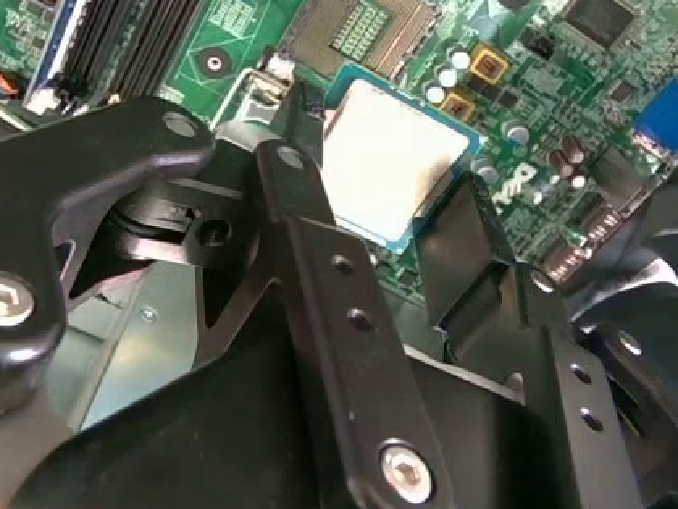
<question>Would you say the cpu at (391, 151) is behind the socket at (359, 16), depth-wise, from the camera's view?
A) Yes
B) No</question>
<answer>B</answer>
